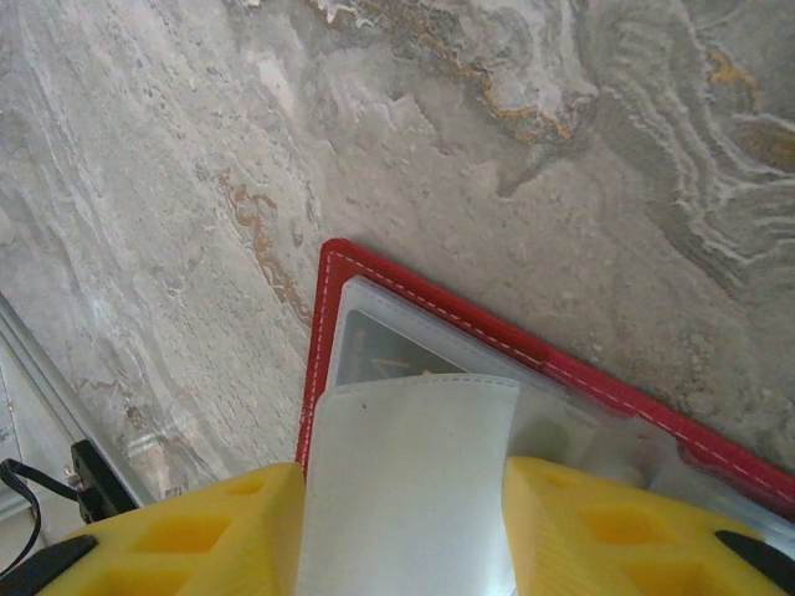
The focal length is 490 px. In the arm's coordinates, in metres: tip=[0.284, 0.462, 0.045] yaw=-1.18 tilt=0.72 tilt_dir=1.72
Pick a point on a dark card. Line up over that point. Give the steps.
Dark card: pixel (377, 353)
Going straight down, the gripper lands at: (438, 456)
Offset right in the picture: about -0.026 m
Offset up in the picture: about 0.014 m
Picture right, in the arm's axes = (cos(yaw), sin(yaw)) = (cos(-1.18), sin(-1.18)) = (0.381, -0.925)
Picture up, in the arm's axes = (-sin(yaw), cos(yaw)) = (0.925, 0.381)
Move = offset right * picture right + offset up * picture up = -0.026 * (0.381, -0.925) + 0.014 * (0.925, 0.381) = (0.003, 0.029) m
Goal = tip + move = (0.284, 0.462) + (0.003, 0.029) = (0.287, 0.491) m
Length of the move = sqrt(0.003^2 + 0.029^2) = 0.029 m
Already lined up (within 0.02 m)? 0.029 >= 0.02, so no
